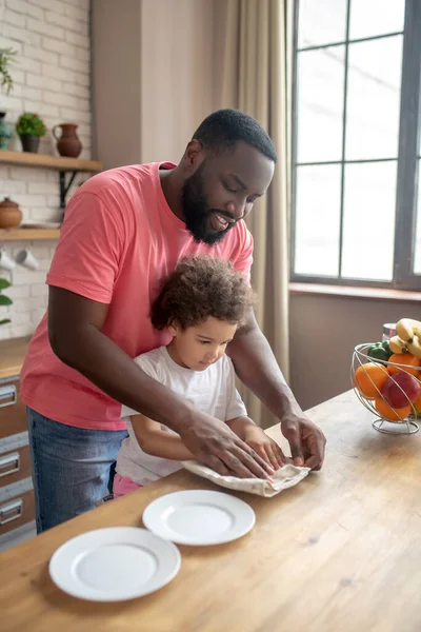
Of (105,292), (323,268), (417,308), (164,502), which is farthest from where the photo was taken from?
(323,268)

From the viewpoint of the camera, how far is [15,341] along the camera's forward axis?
2863mm

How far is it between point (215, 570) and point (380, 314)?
2.20 m

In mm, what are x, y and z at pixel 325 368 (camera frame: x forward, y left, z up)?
(3057, -595, -269)

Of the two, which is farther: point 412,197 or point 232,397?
point 412,197

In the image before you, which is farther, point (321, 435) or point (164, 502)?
point (321, 435)

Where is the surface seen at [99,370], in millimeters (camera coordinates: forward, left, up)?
(1182, 222, -108)

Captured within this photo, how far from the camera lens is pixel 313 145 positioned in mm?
3268

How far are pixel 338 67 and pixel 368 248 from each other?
966 mm

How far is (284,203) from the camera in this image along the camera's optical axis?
3.00 metres

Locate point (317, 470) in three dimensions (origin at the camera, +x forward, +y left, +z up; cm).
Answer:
(118, -21, -31)

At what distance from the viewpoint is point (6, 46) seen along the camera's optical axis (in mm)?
2775

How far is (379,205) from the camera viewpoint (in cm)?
307

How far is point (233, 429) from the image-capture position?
4.67 feet

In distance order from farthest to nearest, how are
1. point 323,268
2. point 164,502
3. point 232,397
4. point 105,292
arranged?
point 323,268, point 232,397, point 105,292, point 164,502

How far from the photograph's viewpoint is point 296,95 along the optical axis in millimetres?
3258

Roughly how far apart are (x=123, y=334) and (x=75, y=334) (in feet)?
0.65

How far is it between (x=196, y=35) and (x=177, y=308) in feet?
7.96

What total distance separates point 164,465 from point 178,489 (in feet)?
0.81

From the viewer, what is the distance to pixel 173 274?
4.58 feet

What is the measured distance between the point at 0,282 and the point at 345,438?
1677 millimetres

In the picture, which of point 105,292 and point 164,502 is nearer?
point 164,502

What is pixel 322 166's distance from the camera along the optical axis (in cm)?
323
